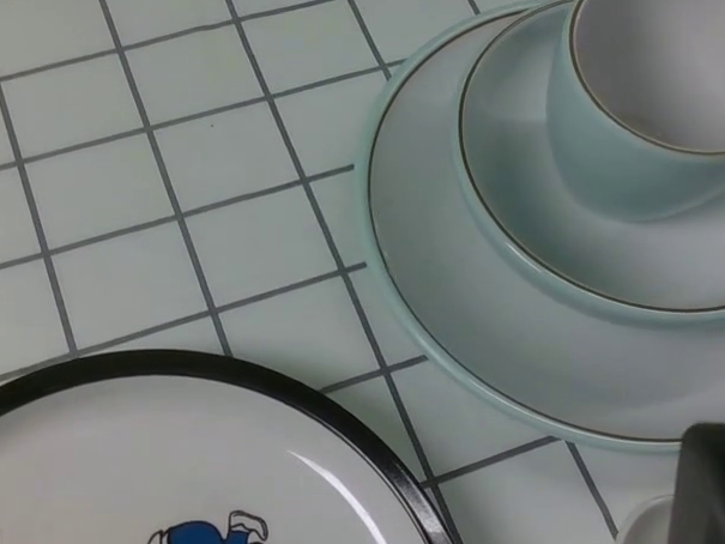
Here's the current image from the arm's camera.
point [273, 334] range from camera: 0.365 m
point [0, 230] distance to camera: 0.375 m
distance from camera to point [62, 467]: 0.329 m
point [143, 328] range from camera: 0.363 m
